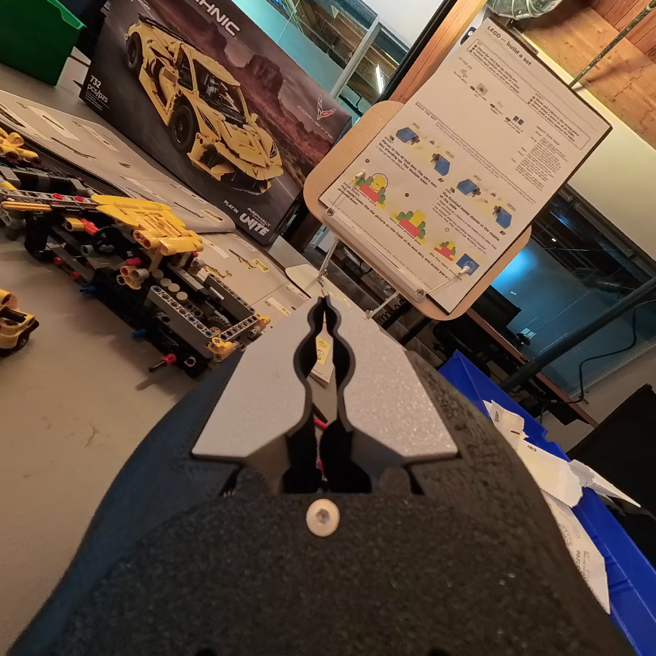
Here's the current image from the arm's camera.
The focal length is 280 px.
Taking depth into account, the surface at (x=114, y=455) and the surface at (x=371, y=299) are 3825 mm apart.
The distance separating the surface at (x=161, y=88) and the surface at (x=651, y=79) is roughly 4415 mm.
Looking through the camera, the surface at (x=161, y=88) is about 449 mm away.
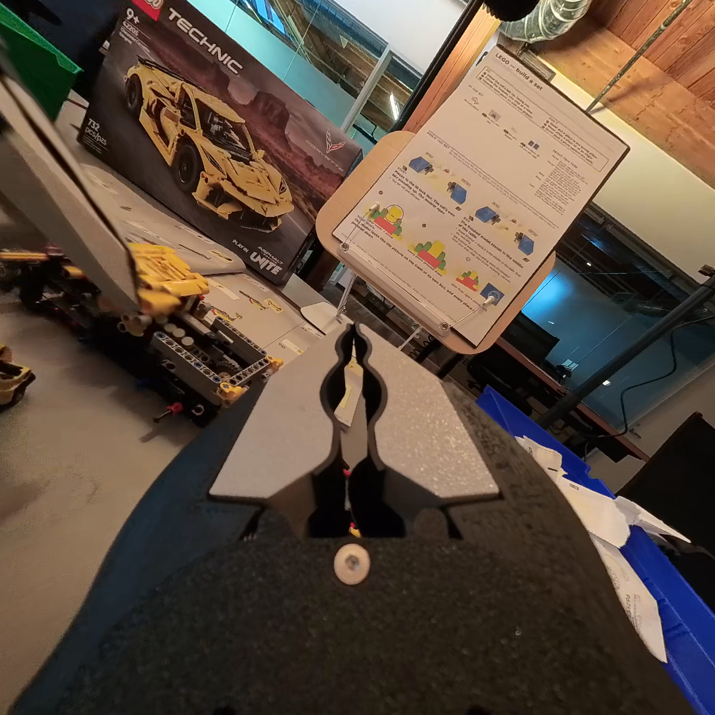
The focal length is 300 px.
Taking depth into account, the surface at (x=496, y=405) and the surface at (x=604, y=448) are 1844 mm apart.
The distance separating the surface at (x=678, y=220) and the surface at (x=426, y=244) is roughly 4164 mm.
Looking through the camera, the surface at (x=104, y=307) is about 207 mm away.
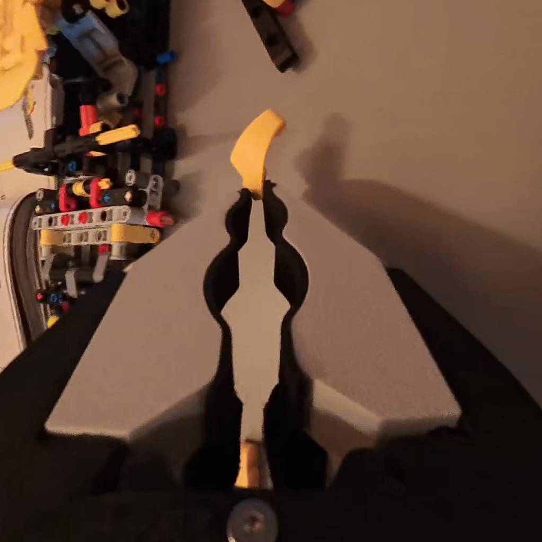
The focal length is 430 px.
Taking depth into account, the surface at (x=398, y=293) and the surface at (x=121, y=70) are 182 mm apart.
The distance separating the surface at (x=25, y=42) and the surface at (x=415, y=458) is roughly 194 mm.
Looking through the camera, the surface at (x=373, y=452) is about 64 mm away.
